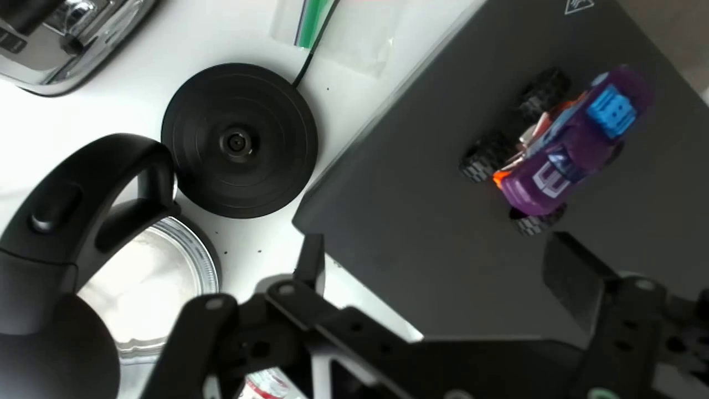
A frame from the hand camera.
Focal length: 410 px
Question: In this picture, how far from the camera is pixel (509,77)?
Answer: About 214 mm

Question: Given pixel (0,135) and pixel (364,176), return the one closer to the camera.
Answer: Pixel (364,176)

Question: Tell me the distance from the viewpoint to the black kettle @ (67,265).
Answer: About 223 mm

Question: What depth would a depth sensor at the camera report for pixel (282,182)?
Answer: About 392 mm

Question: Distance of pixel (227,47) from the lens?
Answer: About 386 mm

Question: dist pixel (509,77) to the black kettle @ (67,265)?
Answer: About 259 mm

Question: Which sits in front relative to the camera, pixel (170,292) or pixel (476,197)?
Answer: Pixel (476,197)

